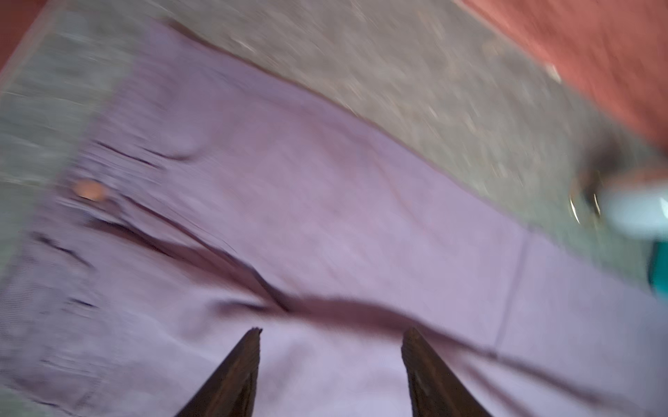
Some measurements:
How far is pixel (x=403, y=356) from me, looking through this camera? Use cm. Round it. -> Maybe 9 cm.
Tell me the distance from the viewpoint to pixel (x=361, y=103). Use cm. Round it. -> The camera is 28 cm from pixel (x=361, y=103).
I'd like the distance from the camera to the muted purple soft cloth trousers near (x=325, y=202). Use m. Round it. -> About 0.26 m.
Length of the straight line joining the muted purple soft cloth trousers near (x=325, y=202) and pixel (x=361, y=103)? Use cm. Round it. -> The distance is about 12 cm.
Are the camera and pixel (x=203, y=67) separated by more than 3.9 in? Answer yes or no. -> Yes.
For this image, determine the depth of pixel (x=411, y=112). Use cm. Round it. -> Depth: 29 cm.
